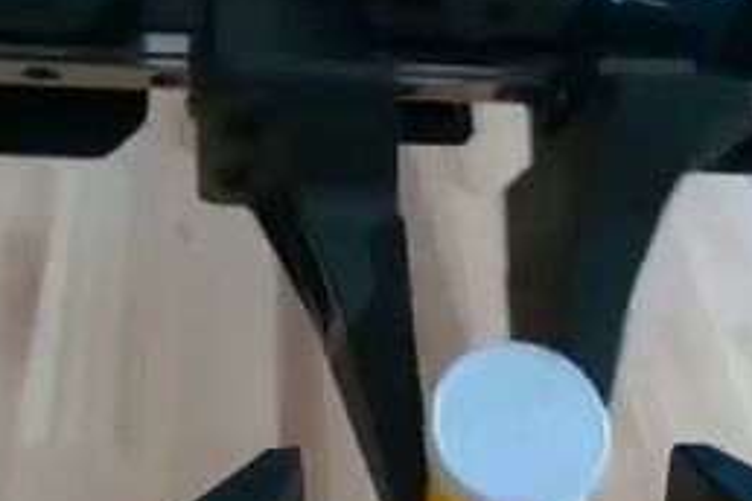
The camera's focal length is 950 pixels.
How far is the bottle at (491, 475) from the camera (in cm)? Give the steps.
Actual size ≈ 2.2 cm
Opposite edges: (432, 464), (590, 495)
Size in pixels = √((590 - 432)² + (495 - 464)²) = 161 px
Depth = focal length × actual size / size in pixels = 950 × 2.2 / 161 = 13.0 cm
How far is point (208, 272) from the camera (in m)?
0.37
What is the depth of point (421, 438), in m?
0.15
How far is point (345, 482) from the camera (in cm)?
33.4
